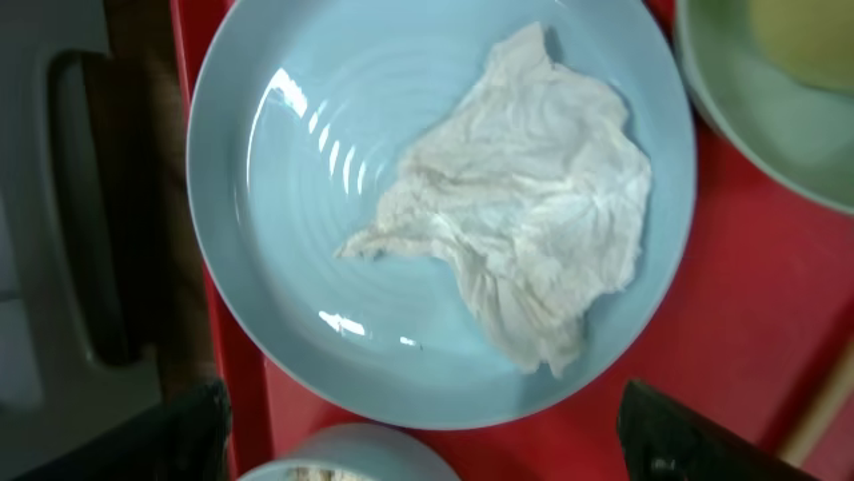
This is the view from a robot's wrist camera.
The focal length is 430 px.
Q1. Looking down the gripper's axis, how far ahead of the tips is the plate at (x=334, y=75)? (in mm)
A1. The plate at (x=334, y=75): 113 mm.

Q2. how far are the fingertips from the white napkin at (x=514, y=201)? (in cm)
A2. About 8.8 cm from the white napkin at (x=514, y=201).

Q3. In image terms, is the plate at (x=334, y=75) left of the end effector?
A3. yes

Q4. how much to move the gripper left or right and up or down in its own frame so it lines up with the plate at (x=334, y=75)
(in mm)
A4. It's 36 mm to the left and 59 mm up.

